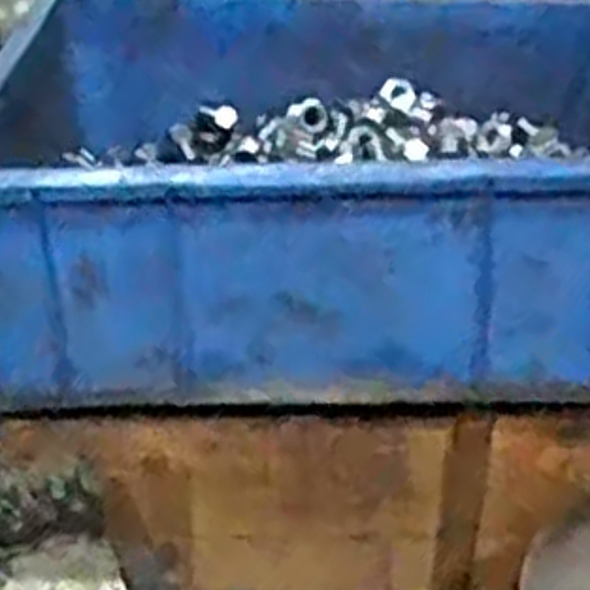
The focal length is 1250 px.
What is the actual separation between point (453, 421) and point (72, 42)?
0.38 metres

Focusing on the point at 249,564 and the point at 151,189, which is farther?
the point at 249,564

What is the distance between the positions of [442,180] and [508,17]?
29.3 cm

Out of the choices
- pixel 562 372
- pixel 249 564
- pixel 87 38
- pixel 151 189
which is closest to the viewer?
pixel 151 189

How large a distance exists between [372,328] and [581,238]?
117 mm

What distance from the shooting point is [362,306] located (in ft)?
2.13

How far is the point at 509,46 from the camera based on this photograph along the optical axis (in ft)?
2.81

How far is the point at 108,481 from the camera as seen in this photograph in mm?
706

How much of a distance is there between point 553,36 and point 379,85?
0.403 feet

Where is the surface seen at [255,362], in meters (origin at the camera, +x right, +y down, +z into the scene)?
(-0.021, 0.036, 0.666)

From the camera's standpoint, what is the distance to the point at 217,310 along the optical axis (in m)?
0.65

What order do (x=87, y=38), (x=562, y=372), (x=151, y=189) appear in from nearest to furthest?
(x=151, y=189), (x=562, y=372), (x=87, y=38)

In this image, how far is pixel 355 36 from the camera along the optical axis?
0.86m

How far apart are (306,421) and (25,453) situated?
154 millimetres

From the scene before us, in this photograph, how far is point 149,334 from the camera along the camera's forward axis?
65.7 centimetres

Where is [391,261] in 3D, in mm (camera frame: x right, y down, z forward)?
(49, -17, 632)

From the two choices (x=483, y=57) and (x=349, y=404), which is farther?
(x=483, y=57)

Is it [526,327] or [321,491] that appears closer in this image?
[526,327]

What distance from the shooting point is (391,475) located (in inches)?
28.23

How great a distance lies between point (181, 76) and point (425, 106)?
0.580ft

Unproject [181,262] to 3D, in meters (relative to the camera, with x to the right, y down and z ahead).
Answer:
(-0.057, -0.016, 0.634)

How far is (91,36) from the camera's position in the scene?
34.01 inches

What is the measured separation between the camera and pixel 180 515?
0.72 metres
